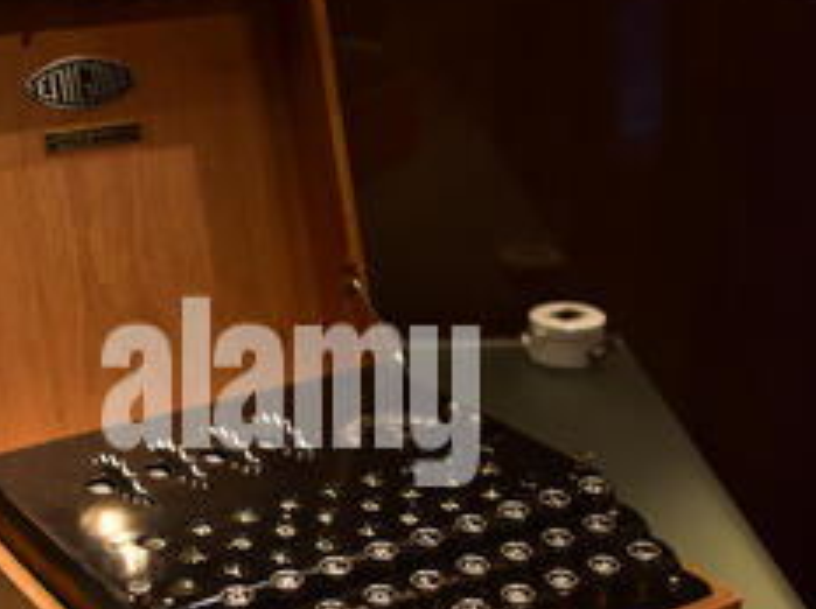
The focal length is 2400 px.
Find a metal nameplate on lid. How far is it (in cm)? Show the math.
Location: (78, 82)
Endpoints: (26, 85), (131, 78)
Span in the image = sqrt((131 - 26)^2 + (85 - 78)^2) = 105 px
True span ≈ 5.5 cm
Depth = focal length * true span / span in the image = 2400 * 5.5 / 105 = 125.7 cm
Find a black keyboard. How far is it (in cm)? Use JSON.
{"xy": [323, 568], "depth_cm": 101.7}
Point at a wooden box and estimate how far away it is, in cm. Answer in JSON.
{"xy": [134, 253], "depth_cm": 127.4}
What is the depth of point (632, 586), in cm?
102.4
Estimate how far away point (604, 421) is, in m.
1.371
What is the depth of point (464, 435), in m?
1.145
